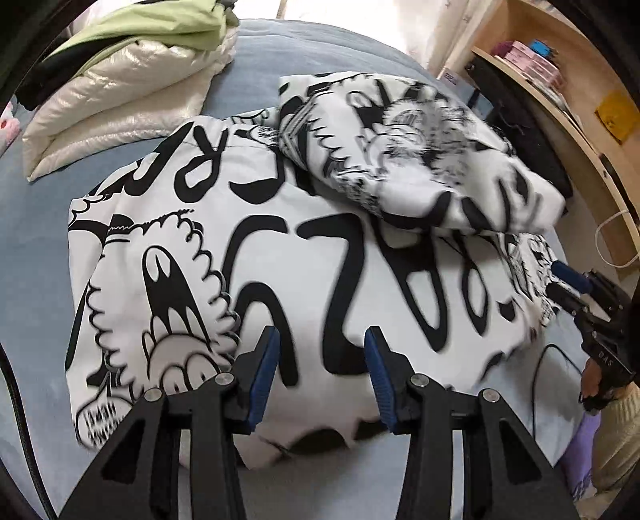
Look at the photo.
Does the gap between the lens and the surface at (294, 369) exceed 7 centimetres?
Yep.
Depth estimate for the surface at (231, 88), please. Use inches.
9.0
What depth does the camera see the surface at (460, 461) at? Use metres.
0.124
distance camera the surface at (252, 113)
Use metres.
0.212
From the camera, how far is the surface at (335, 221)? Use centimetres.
16.7
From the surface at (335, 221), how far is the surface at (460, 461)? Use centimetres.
21.1
